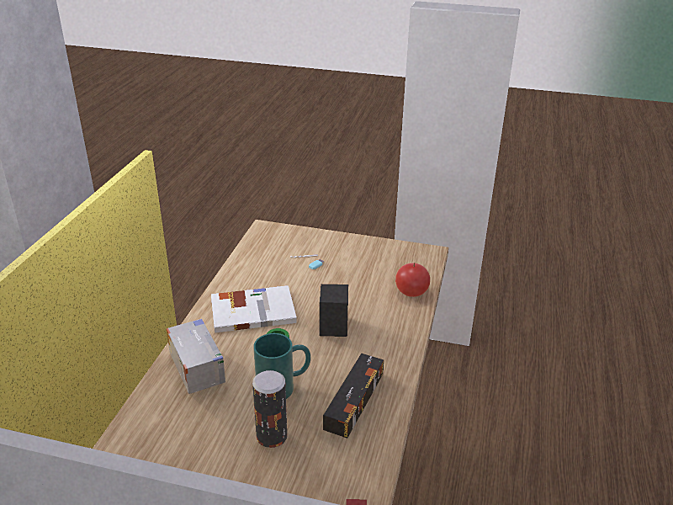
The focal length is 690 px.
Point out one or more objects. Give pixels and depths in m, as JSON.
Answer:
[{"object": "mug", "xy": [280, 363], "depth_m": 1.220}, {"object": "block", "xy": [333, 310], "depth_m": 1.388}, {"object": "can", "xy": [270, 408], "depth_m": 1.121}, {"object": "book", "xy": [252, 309], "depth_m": 1.475}]

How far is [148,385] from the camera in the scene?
1300 millimetres

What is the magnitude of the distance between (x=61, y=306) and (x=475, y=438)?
149.9cm

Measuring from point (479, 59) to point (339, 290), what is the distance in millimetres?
1141

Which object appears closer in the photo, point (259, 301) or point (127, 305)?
point (259, 301)

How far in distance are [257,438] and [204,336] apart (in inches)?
9.66

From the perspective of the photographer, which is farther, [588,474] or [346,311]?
[588,474]

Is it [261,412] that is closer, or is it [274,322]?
[261,412]

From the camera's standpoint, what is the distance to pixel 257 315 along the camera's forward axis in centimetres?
145.8

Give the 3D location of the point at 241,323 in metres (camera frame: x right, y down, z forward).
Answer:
(-0.198, 0.147, 1.434)

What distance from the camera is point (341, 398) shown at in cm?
122.4

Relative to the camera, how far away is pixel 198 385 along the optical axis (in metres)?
1.280

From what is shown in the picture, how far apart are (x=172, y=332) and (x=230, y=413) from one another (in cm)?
20.6

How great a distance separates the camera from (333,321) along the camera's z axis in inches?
55.27

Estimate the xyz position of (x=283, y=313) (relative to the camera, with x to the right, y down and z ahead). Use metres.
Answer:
(-0.111, 0.129, 1.464)

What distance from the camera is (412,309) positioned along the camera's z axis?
1506mm

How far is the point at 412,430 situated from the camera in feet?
7.978

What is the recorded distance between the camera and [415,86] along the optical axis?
230.0 centimetres
